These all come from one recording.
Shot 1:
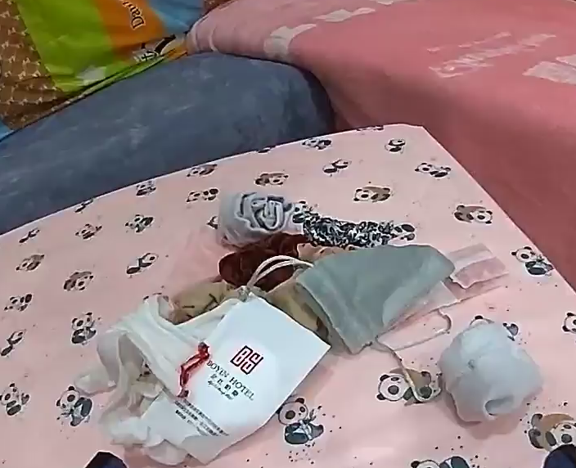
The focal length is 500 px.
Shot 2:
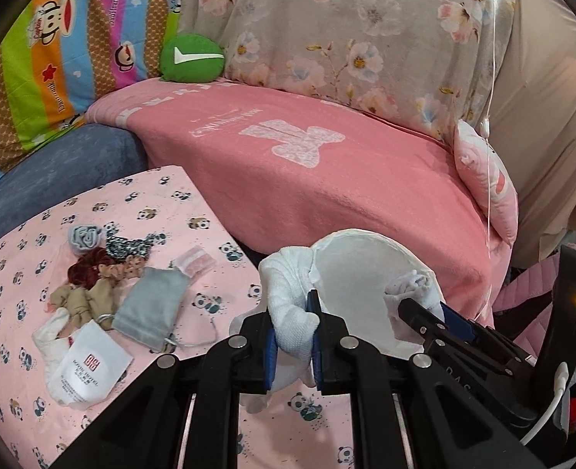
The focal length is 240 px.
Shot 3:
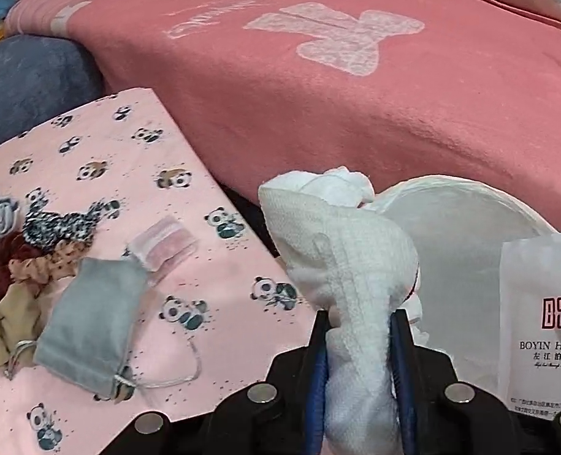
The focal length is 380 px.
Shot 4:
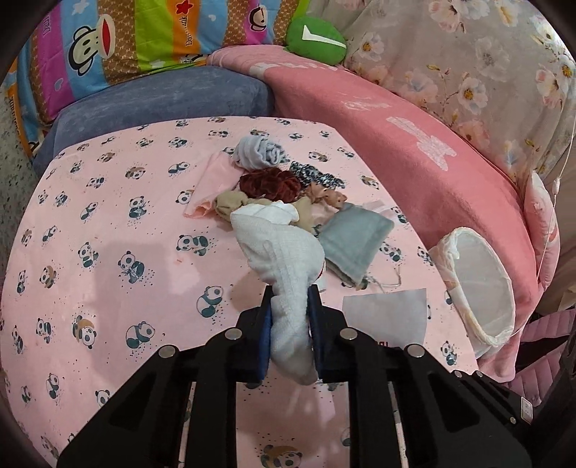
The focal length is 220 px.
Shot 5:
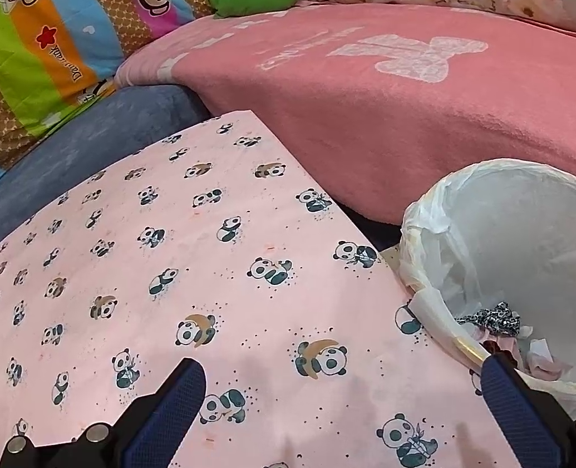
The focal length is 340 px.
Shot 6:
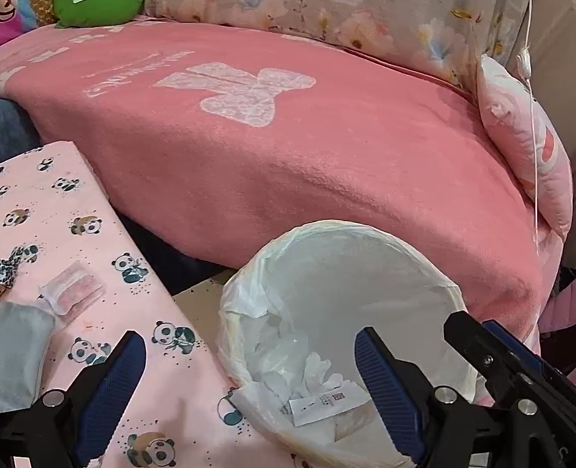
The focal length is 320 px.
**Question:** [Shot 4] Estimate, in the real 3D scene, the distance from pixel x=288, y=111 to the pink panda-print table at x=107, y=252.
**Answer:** 63.8 centimetres

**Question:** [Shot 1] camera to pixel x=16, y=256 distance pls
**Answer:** 54.3 centimetres

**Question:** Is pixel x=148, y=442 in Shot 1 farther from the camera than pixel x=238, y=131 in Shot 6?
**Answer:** No

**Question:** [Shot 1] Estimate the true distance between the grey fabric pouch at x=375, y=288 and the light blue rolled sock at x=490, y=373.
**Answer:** 10.1 centimetres

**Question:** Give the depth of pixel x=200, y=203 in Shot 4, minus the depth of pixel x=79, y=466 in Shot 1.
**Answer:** -5.4 centimetres

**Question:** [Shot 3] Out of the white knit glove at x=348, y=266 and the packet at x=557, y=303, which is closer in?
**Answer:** The white knit glove

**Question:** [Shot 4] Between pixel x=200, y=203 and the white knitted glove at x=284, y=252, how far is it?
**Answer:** 18.0 centimetres

